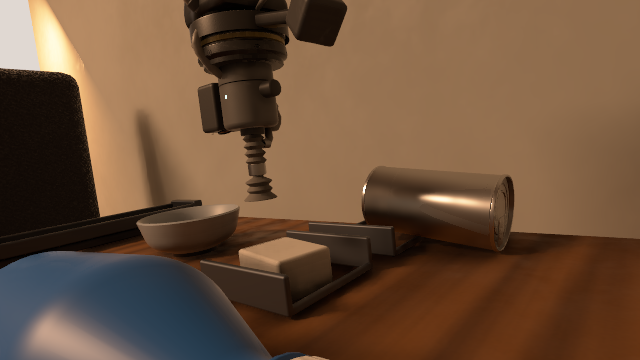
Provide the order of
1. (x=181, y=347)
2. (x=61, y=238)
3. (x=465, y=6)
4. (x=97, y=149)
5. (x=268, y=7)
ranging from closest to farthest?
(x=181, y=347), (x=268, y=7), (x=61, y=238), (x=465, y=6), (x=97, y=149)

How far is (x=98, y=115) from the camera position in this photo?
4.318ft

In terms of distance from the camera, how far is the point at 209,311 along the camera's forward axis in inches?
3.82

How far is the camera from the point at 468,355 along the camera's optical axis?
17.3 cm

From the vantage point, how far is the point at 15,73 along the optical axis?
0.908 metres

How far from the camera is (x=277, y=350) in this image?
196 mm

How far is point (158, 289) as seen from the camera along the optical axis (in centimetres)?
10.1

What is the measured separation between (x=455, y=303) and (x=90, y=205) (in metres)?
1.056

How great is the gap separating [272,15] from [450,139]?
39.1cm

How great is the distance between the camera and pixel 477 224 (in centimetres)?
29.4

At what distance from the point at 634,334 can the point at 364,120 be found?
49.9 cm

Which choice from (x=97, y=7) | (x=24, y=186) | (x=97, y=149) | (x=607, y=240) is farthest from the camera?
(x=97, y=149)

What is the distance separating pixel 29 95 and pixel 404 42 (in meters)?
0.902

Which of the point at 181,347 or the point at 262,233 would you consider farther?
the point at 262,233

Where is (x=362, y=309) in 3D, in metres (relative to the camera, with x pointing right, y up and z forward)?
(0.026, -0.079, 0.233)

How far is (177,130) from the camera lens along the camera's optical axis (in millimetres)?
1010

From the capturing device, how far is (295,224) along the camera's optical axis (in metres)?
0.514

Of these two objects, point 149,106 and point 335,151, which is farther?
point 149,106

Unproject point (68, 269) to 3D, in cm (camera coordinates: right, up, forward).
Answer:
(-7.8, -2.8, 11.9)

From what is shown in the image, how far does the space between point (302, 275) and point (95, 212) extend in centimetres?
97.7

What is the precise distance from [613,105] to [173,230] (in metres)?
0.496

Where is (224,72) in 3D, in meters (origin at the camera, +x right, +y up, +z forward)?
(-0.066, 0.074, 0.262)

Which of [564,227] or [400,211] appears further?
[564,227]
